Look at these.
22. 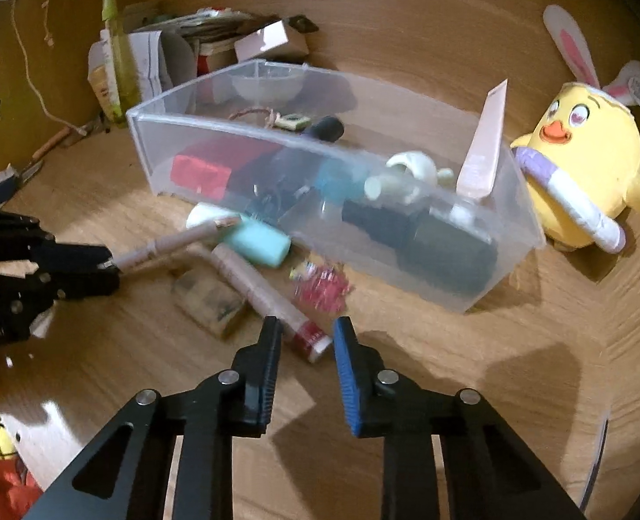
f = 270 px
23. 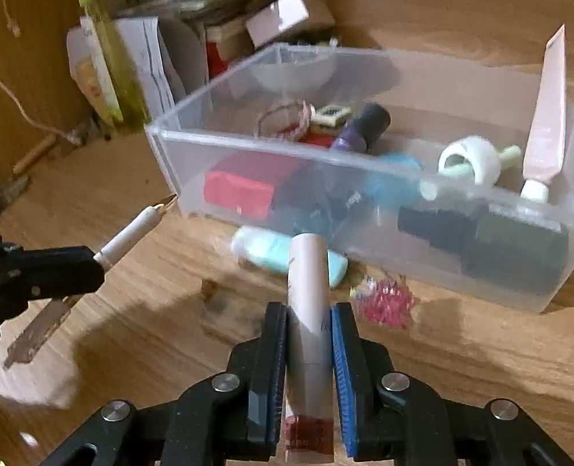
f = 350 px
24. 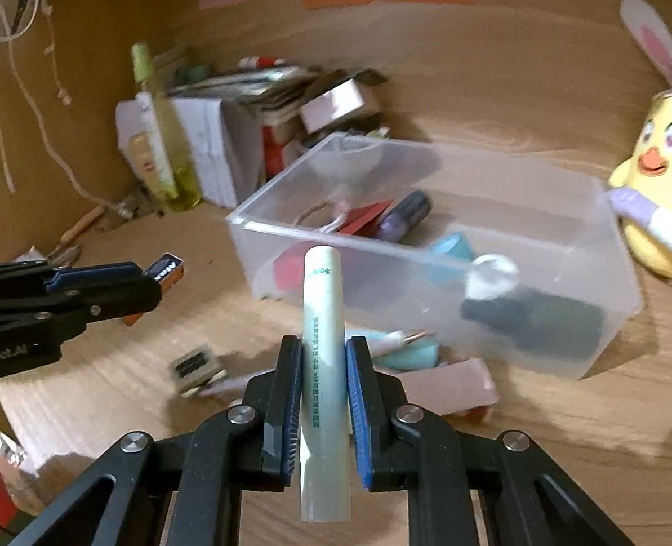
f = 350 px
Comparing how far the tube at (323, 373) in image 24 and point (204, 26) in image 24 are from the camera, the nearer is the tube at (323, 373) in image 24.
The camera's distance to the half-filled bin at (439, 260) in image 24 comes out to eighteen centimetres.
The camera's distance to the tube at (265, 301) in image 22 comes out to thirteen centimetres.
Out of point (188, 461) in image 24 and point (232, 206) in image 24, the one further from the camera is point (232, 206) in image 24.
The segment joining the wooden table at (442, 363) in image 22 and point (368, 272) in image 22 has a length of seven centimetres.
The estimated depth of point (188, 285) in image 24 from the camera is thirty centimetres.
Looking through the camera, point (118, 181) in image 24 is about forty-five centimetres away.
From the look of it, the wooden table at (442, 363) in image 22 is thirteen centimetres from the camera.
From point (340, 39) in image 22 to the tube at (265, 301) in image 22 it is thirty-five centimetres.
